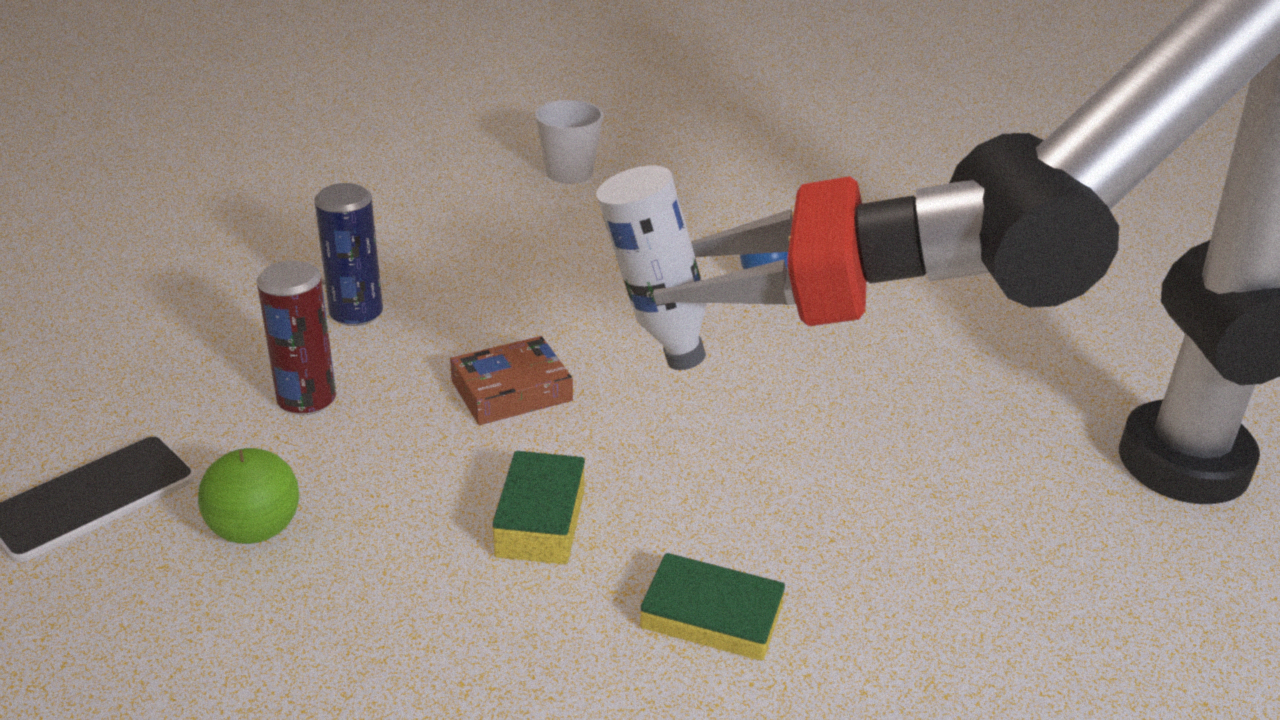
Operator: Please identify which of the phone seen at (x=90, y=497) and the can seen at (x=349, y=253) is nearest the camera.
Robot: The phone.
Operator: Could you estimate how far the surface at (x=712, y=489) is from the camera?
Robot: 1092 mm.
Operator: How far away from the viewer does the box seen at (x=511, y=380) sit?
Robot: 1162 mm.
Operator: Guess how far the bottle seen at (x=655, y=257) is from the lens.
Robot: 901 mm.
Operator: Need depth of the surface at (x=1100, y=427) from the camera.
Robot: 1177 mm.
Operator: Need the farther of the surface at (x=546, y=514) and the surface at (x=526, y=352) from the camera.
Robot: The surface at (x=526, y=352).
